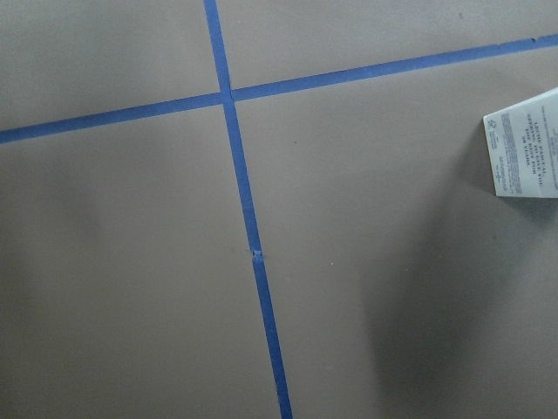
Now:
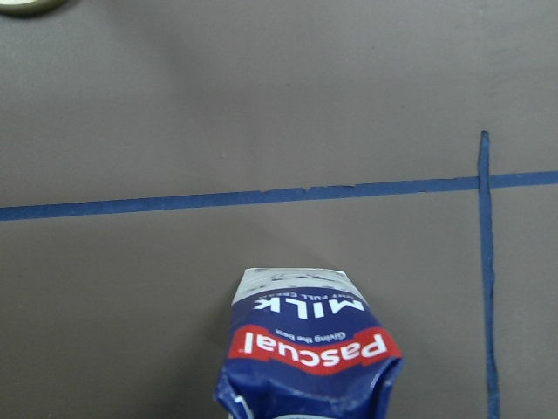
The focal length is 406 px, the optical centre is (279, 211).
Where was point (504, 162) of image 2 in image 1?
out of view
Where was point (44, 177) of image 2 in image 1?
[309, 51]
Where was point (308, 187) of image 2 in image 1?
[537, 37]
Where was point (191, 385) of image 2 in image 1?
[450, 221]
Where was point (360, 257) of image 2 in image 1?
out of view
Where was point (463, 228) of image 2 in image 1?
out of view
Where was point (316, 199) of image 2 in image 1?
[544, 47]
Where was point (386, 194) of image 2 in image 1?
out of view
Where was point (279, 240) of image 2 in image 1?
[516, 86]
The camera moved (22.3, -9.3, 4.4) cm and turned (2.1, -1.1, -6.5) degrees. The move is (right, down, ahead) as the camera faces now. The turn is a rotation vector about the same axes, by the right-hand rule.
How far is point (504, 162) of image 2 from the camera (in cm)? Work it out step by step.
Same point in image 1: out of view, so can't triangulate
Depth by eye: about 30.5 cm
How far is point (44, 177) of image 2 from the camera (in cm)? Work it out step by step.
Same point in image 1: (309, 51)
Lens distortion: small
Without the rotation = (309, 51) rotated by (-2.1, 1.1, 6.5) degrees = (333, 72)
Disparity in x = 333 - 44 = 289 px
Pixels from centre = 333 - 279 = 54 px
Depth = (focal length * move right - pixels from centre * move ahead) / disparity = (406 * 22.3 - 54 * 4.4) / 289 = (9053.8 - 237.6) / 289 = 8816.2 / 289 = 30.5 cm
